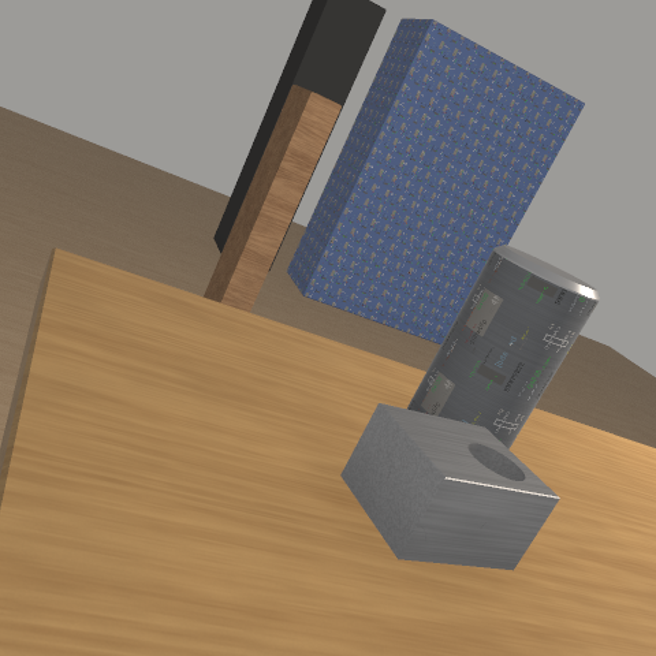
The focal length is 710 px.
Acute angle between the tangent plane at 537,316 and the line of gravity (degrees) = 0°
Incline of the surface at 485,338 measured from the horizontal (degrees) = 90°
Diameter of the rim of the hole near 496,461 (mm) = 28 millimeters
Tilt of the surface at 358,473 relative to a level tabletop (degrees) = 90°
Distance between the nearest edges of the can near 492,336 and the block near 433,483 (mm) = 48 millimeters
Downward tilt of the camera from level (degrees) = 15°
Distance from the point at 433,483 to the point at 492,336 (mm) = 141 millimeters
